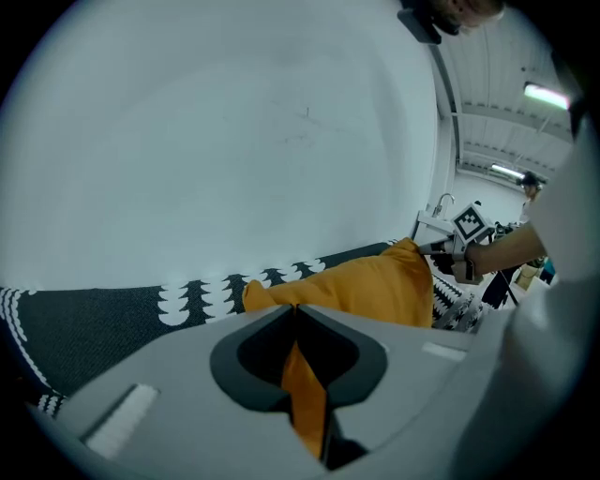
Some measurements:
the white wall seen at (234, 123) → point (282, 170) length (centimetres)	12.5
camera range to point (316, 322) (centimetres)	8.1
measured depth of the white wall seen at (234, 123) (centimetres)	19.3
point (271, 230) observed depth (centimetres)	29.8
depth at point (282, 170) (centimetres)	26.5
